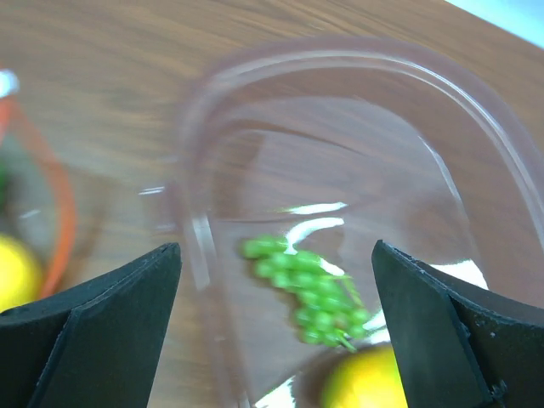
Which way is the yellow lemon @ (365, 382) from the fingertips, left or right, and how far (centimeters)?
Close to 7.8 centimeters right.

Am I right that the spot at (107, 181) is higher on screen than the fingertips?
Yes.

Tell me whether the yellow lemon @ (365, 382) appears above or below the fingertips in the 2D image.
The yellow lemon @ (365, 382) appears below the fingertips in the 2D image.

